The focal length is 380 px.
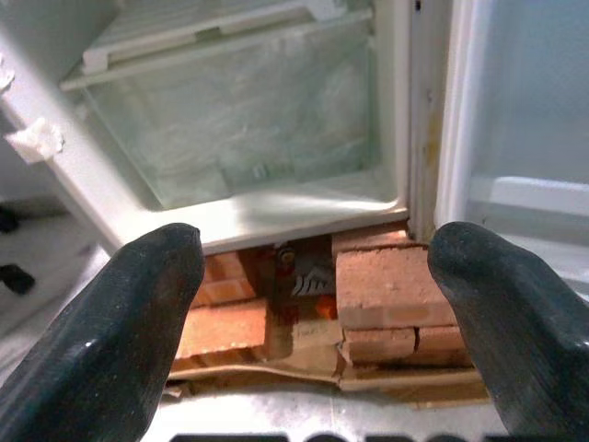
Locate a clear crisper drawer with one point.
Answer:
[238, 129]

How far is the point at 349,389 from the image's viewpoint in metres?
0.542

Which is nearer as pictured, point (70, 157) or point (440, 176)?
point (440, 176)

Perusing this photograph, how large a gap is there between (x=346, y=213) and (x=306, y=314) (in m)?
0.253

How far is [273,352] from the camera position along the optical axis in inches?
25.03

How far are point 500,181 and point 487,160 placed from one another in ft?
0.065

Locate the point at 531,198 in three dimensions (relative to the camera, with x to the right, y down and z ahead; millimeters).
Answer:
(183, -18, 286)

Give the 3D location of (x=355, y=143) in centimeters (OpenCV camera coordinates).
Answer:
(8.6, -11.3, 53.7)

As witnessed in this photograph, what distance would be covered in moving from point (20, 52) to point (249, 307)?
0.469 metres

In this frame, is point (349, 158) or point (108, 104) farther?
point (349, 158)

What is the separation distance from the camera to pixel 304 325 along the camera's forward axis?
0.676 meters

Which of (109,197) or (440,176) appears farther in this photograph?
(109,197)

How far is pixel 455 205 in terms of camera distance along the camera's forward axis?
12.48 inches

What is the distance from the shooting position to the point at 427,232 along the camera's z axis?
0.474 meters

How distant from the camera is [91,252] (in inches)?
36.76

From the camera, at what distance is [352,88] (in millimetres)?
477

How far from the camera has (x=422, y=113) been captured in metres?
0.358

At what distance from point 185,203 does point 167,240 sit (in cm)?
52.8
